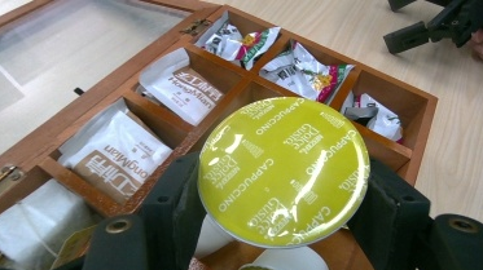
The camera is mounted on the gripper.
Query: Do you know how wide the yellow-lidded coffee capsule at (285, 166) is?
Result: 5.3 cm
Query: Tell me how far into the scene the yellow-lidded coffee capsule at (285, 166) sits, measured from the camera.
Result: 8.8 cm
